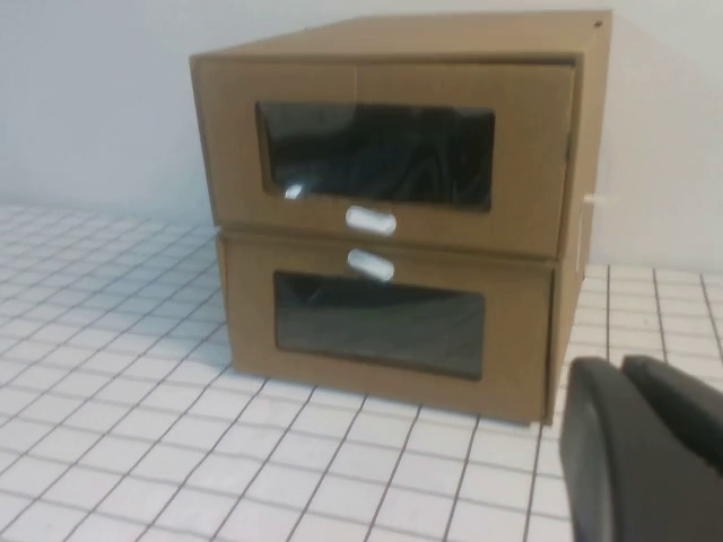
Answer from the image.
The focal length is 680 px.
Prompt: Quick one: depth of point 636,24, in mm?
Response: The camera sees point 636,24 at a depth of 676 mm.

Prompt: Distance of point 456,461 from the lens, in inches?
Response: In this image, the depth of point 456,461 is roughly 19.2 in.

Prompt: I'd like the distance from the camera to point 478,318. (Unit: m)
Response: From the viewpoint of this photo, point 478,318 is 0.503 m away.

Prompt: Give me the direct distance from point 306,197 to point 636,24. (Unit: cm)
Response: The distance from point 306,197 to point 636,24 is 39.9 cm.

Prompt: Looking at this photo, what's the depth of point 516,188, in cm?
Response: The z-distance from the camera to point 516,188 is 45.4 cm.

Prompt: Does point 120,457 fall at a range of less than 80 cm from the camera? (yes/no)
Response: yes

